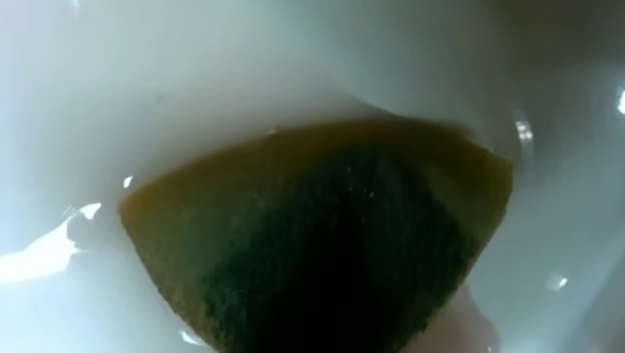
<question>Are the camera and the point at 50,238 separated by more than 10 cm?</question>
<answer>no</answer>
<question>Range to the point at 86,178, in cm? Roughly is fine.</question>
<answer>About 7 cm from the camera.</answer>
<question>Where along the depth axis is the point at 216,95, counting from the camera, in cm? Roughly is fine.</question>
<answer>Maybe 7 cm.</answer>
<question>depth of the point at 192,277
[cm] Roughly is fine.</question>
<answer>It's about 8 cm away.</answer>
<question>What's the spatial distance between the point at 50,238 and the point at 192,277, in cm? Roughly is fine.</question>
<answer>It's about 2 cm.</answer>
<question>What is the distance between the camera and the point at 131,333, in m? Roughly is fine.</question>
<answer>Close to 0.09 m.</answer>
